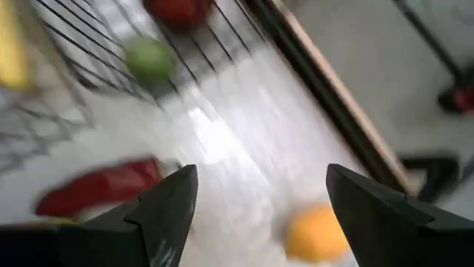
[request] Judging by the camera image, is 'the gripper is not to the left of the yellow corn cob' false or true?
[A] true
[B] false
[reply] A
[request] Starting above the yellow corn cob, does the gripper need to move right in the image to reach the small green fruit seen at 149,58?
[A] yes
[B] no
[reply] A
[request] If the small green fruit seen at 149,58 were slid sideways to the nearer side edge of the photo, which edge would it reach, right or left?
[A] left
[B] right
[reply] A
